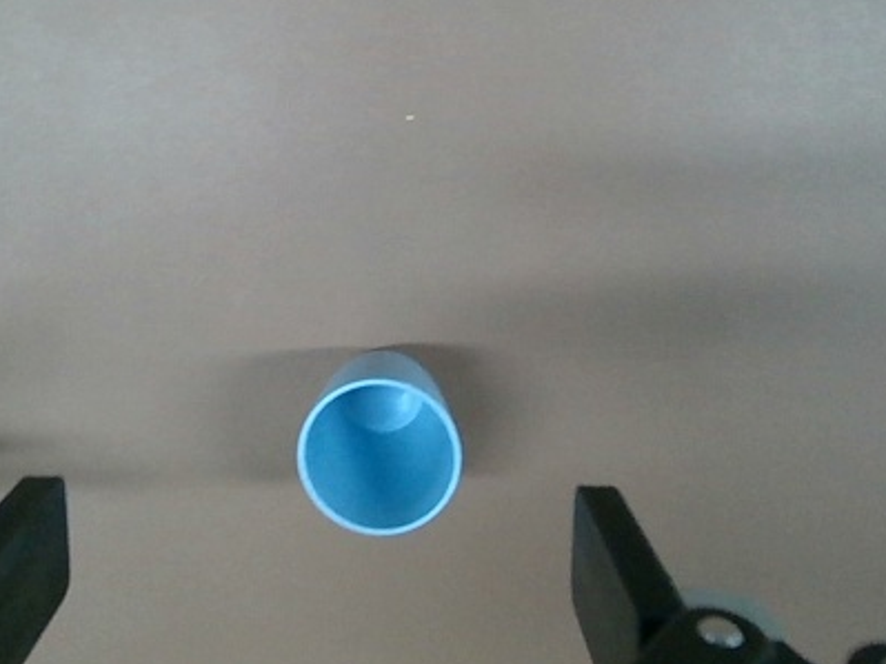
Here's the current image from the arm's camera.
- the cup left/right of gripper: right
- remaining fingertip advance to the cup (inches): 13.2
